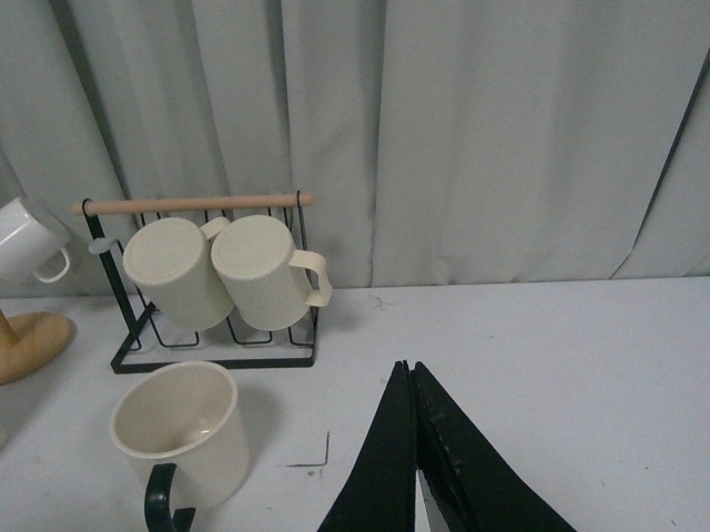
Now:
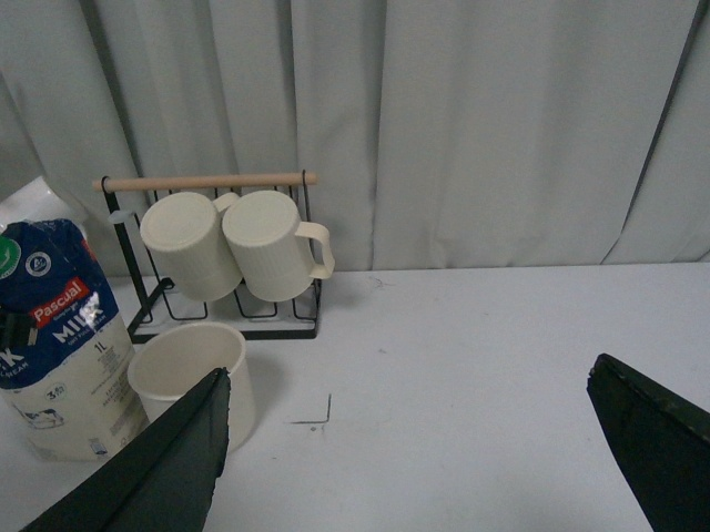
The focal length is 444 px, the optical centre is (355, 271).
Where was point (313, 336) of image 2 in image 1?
[310, 364]
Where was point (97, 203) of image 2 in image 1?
[79, 224]
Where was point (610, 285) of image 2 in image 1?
[621, 302]
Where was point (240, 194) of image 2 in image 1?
[231, 218]
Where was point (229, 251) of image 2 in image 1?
[218, 280]
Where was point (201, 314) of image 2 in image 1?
[192, 341]
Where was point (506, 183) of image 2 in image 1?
[513, 198]
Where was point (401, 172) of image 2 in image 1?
[401, 188]
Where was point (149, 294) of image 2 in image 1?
[137, 317]
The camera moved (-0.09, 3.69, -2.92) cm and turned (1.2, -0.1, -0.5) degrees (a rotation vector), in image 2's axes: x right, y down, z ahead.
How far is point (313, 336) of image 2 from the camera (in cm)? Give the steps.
In image 1: (310, 364)
Lens distortion: small
With the camera's turn undone = (310, 364) rotated by (-1.2, 0.1, 0.5) degrees = (310, 373)
Parallax in y = 373 − 336 = 37 px
Pixels from centre = 373 − 271 = 102 px
Depth = (focal length × move down − pixels from centre × move ahead) / parallax = (444 × 3.69 − 102 × (-2.92)) / 37 = (1638.36 − (-297.84)) / 37 = 1936.2 / 37 = 52.3 cm
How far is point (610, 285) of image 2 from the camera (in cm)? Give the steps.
In image 1: (621, 302)
Lens distortion: small
With the camera's turn undone = (621, 302) rotated by (-1.2, 0.1, 0.5) degrees = (622, 314)
Parallax in y = 314 − 285 = 29 px
Pixels from centre = 314 − 271 = 43 px
Depth = (focal length × move down − pixels from centre × move ahead) / parallax = (444 × 3.69 − 43 × (-2.92)) / 29 = (1638.36 − (-125.56)) / 29 = 1763.92 / 29 = 60.8 cm
